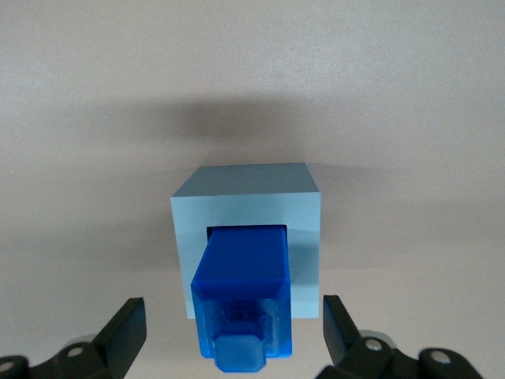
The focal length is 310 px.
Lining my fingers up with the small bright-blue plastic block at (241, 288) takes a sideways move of 0.3 cm right.
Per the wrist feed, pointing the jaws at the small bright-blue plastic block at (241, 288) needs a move up.
